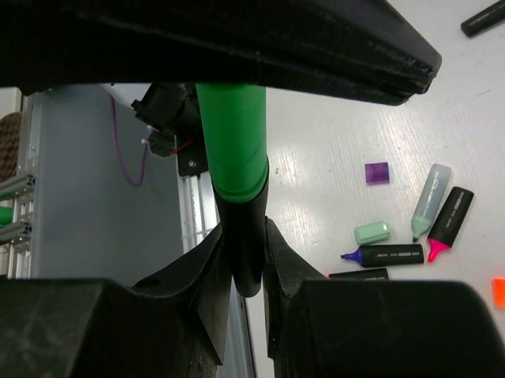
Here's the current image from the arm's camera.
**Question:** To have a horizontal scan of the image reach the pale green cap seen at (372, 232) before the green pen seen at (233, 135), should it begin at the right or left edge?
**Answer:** Right

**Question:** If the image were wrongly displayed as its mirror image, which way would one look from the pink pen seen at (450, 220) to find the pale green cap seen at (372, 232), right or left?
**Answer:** Right

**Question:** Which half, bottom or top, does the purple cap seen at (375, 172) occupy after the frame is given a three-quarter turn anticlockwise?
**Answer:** Bottom

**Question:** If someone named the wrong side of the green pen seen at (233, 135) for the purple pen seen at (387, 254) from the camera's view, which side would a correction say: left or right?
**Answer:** Right

